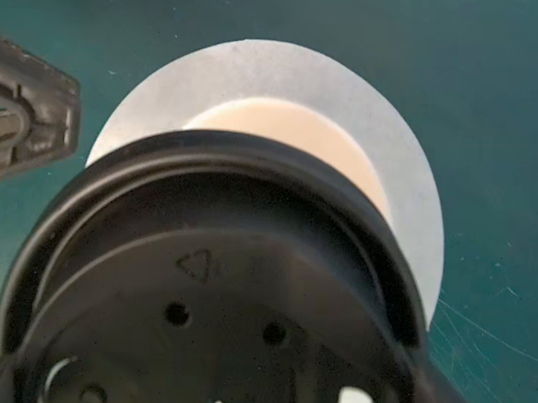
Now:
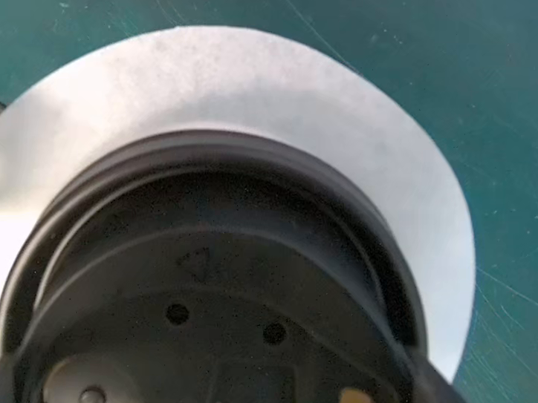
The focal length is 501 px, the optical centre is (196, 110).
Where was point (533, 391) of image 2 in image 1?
out of view
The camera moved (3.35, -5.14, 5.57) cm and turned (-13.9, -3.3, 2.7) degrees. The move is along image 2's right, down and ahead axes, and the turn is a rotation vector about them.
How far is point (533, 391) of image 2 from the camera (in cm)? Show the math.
In image 1: out of view, so can't triangulate
Depth by eye ~ 28.0 cm
